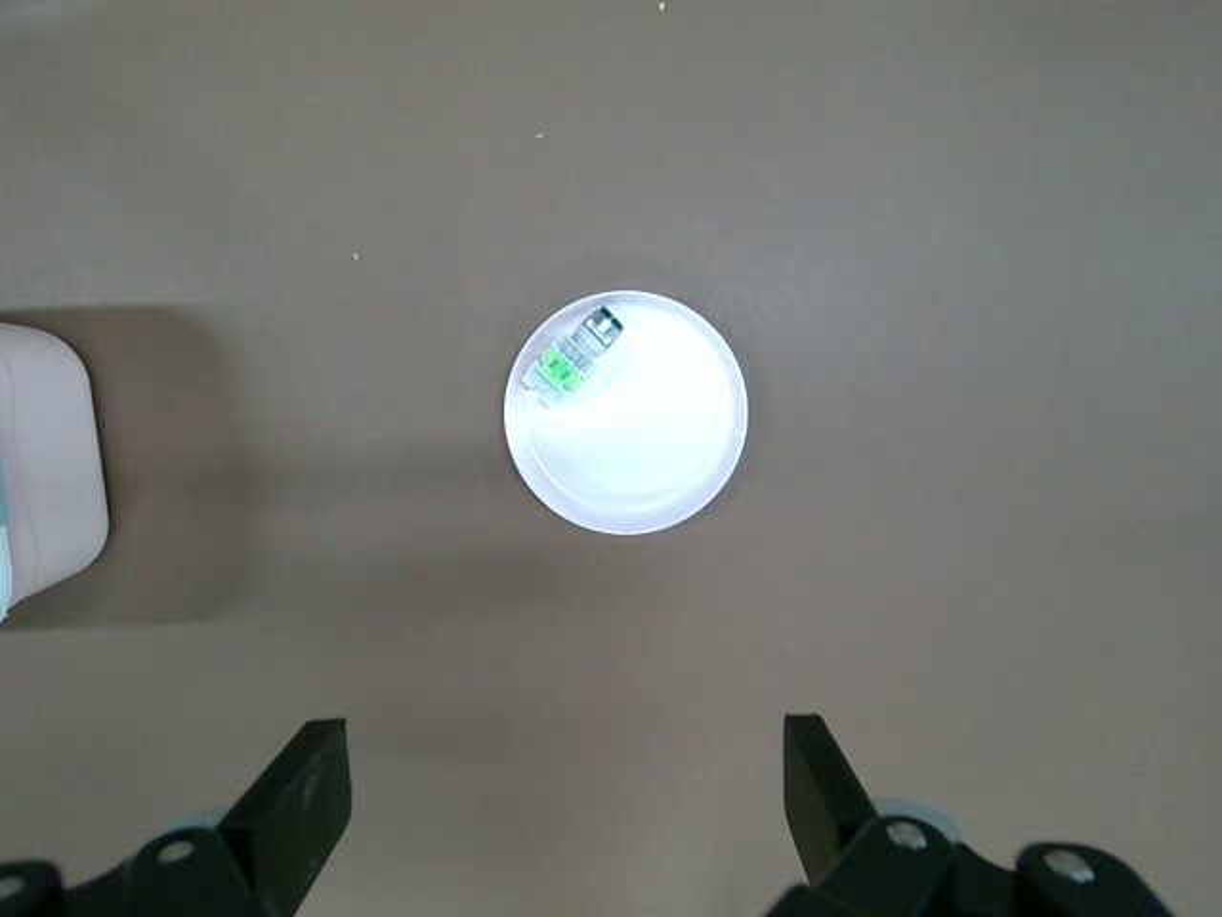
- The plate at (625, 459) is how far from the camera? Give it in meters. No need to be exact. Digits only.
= 0.58
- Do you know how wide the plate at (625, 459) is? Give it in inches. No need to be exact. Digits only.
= 7
